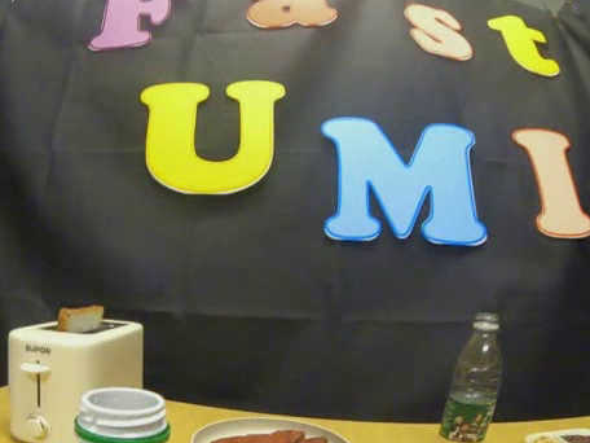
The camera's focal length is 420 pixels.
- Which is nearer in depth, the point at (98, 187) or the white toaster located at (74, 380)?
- The white toaster located at (74, 380).
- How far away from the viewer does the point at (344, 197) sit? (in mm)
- 840mm.
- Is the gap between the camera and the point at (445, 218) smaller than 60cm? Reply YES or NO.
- NO.
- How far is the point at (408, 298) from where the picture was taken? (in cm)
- 78.6cm.
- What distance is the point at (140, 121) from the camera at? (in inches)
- 34.4in.
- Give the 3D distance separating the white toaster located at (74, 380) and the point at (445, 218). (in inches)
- 29.3in.
